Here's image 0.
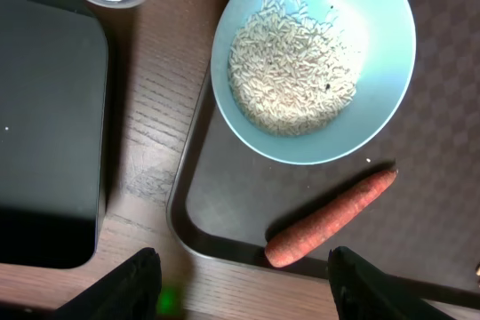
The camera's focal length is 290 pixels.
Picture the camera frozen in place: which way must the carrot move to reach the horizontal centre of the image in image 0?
Left
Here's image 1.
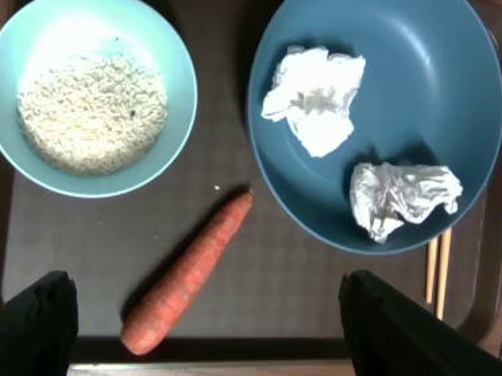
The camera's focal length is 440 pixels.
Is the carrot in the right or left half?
Left
